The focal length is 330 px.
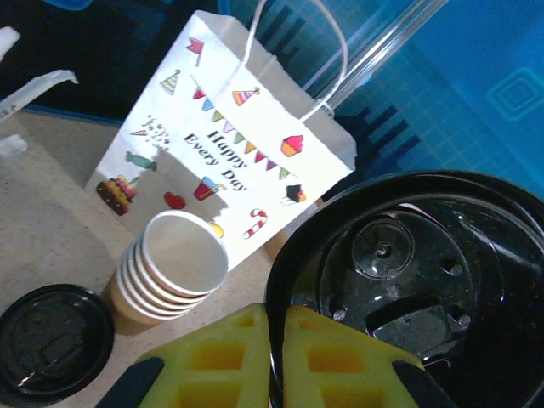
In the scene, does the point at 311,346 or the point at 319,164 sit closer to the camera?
the point at 311,346

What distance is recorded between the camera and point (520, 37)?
588 millimetres

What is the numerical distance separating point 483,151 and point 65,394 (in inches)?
28.38

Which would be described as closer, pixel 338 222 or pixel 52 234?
pixel 338 222

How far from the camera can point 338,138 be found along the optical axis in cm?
40.1

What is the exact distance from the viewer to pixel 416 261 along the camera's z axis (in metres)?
0.097

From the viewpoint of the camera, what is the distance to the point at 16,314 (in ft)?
0.890

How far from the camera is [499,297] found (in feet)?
0.320

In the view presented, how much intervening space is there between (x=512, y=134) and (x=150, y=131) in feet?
2.035

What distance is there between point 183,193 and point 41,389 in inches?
8.82

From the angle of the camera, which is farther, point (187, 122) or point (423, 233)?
point (187, 122)

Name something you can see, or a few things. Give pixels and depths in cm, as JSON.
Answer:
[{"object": "black lid", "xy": [409, 271], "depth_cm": 9.7}, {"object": "white paper bag", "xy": [222, 154], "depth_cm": 35.7}]

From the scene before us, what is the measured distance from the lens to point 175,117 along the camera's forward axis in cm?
35.1

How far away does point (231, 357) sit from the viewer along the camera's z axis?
71 mm

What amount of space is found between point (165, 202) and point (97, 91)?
0.240 metres

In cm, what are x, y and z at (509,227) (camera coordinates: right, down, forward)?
(6.3, 0.6, 8.7)

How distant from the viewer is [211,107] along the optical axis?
33.4 cm

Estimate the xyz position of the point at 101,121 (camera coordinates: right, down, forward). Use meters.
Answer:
(-0.276, -0.132, 0.533)
